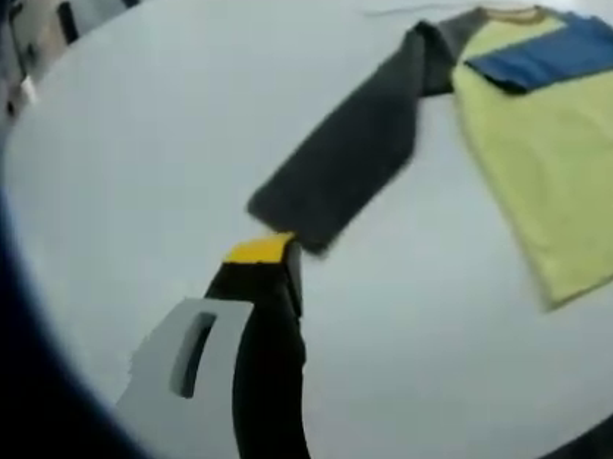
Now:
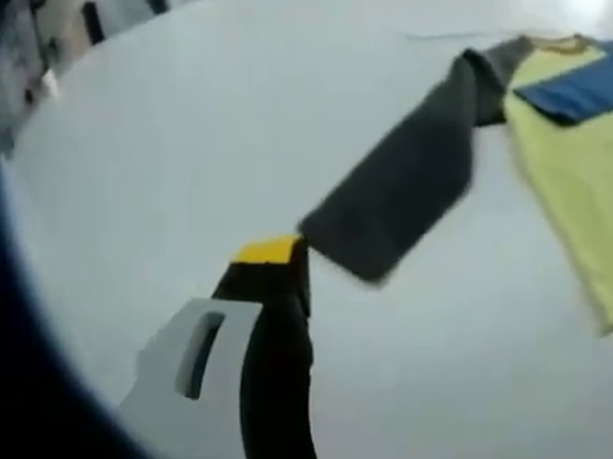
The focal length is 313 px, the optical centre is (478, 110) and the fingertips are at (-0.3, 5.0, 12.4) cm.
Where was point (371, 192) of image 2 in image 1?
[316, 165]
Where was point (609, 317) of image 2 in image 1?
[553, 292]
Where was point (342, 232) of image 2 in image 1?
[286, 205]
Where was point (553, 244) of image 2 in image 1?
[496, 215]
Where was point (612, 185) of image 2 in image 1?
[562, 156]
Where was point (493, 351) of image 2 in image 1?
[433, 324]
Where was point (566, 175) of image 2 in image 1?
[513, 145]
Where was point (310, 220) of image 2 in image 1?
[258, 196]
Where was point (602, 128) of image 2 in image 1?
[553, 98]
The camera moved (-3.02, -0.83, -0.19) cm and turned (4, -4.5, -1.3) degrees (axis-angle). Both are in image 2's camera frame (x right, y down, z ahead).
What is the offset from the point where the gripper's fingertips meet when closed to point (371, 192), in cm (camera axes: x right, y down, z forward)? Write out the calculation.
Same point in image 1: (316, 165)
Lens distortion: too large to triangulate
Depth by eye ≈ 25.5 cm
Right of the camera ≈ -9.3 cm
Down from the camera ≈ 7.2 cm
From the fingertips = (right, down, depth) − fingertips = (-9.3, 7.2, 25.5) − (-0.3, 5.0, 12.4) = (-9.0, 2.2, 13.1) cm
Between the fingers? no
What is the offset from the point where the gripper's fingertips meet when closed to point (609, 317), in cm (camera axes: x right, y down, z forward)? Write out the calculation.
Same point in image 1: (553, 292)
Lens distortion: too large to triangulate
Depth by eye ≈ 17.7 cm
Right of the camera ≈ 9.6 cm
Down from the camera ≈ 15.1 cm
From the fingertips = (right, down, depth) − fingertips = (9.6, 15.1, 17.7) − (-0.3, 5.0, 12.4) = (9.9, 10.1, 5.3) cm
Between the fingers? no
